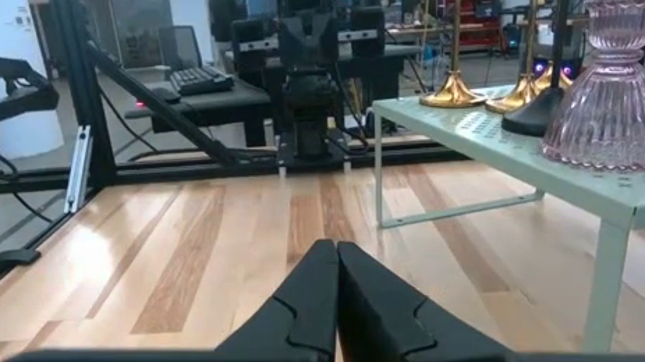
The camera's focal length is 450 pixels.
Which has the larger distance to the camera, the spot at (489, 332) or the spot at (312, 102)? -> the spot at (312, 102)
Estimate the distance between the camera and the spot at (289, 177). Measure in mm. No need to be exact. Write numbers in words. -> seven hundred thirty-two millimetres
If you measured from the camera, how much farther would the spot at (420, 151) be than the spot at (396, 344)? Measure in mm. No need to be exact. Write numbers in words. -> seven hundred twelve millimetres
